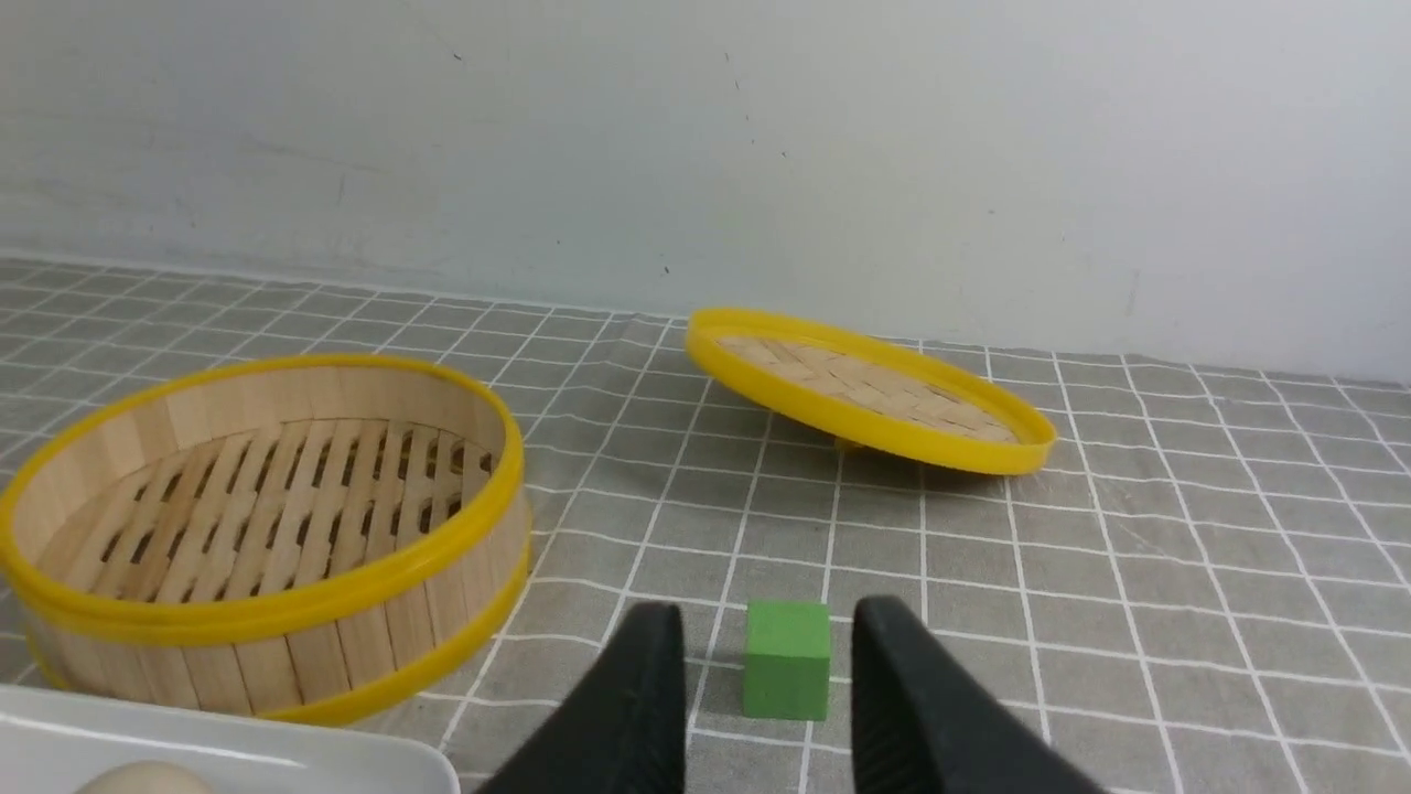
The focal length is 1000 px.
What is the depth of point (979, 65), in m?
0.650
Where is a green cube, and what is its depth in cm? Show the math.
Position in the image: (786, 624)
Endpoints: (784, 718), (790, 602)
Apparent span = √((790 − 784)² + (718 − 602)²) = 116 px
Physical span ≈ 4.7 cm
Distance = focal length × physical span ÷ apparent span = 1000 × 4.7 ÷ 116 = 40.5 cm
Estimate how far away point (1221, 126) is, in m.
0.638
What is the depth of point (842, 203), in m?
0.712
